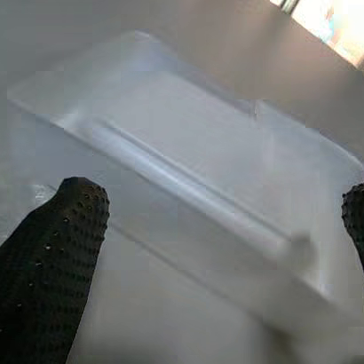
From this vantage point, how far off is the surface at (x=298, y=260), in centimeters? 13.0 cm or so.
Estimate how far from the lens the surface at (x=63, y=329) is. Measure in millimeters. It's about 73 mm away.
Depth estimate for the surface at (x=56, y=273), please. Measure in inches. 2.8 in from the camera.
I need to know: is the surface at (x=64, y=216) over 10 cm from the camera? No.
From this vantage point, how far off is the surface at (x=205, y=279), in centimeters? Depth: 12.8 cm.
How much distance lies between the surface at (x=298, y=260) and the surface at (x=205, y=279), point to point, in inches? Just about 1.4 in.
